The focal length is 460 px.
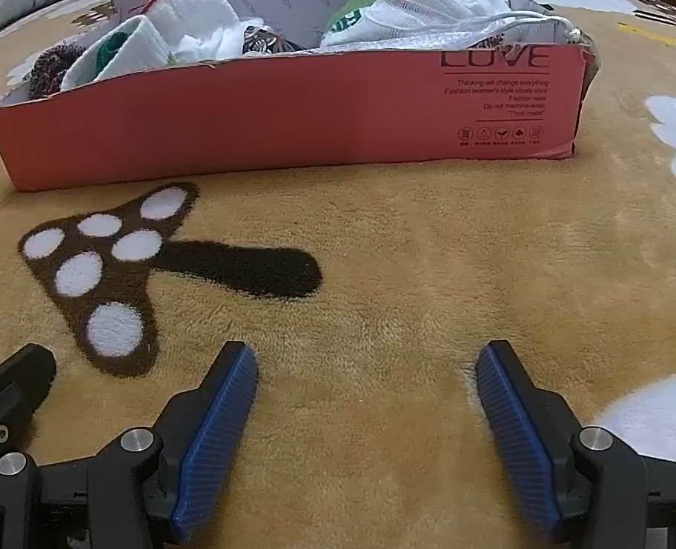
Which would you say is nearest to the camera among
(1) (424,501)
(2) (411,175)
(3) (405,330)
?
(1) (424,501)

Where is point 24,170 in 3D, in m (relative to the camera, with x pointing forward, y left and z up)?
(0.183, 0.157, 0.047)

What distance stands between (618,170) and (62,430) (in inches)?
8.79

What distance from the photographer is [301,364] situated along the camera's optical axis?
118 mm

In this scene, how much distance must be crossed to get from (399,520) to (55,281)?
0.138 meters

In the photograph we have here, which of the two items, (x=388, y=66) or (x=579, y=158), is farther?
(x=579, y=158)

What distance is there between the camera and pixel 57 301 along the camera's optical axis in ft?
0.453

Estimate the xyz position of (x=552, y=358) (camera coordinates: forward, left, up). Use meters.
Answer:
(0.109, -0.056, -0.023)

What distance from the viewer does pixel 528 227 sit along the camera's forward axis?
0.474 feet

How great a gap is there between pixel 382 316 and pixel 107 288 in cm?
9.2

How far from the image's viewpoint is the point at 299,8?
0.901ft

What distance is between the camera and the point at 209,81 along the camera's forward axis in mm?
152

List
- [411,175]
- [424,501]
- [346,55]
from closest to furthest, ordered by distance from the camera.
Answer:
1. [424,501]
2. [346,55]
3. [411,175]

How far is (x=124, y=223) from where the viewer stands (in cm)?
16.5

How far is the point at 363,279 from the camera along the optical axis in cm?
13.7

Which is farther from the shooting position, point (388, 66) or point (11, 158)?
point (11, 158)

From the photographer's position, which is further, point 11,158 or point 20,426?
point 11,158

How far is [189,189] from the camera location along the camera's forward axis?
0.578ft

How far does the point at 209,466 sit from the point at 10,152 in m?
0.189

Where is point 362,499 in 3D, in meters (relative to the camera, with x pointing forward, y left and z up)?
(0.091, -0.005, -0.050)

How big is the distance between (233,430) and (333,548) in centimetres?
3.4

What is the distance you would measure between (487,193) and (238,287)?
94mm

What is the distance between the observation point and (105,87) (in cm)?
15.3
